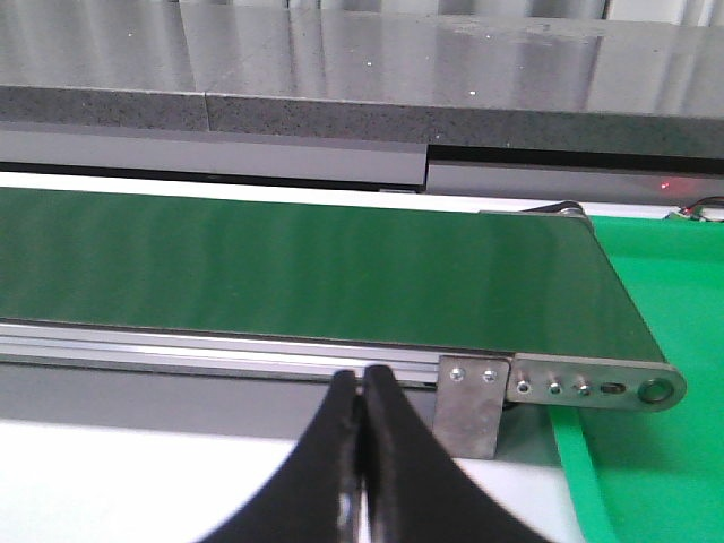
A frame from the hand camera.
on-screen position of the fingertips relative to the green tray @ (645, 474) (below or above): above
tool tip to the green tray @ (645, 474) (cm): 24.3
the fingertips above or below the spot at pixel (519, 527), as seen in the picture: above
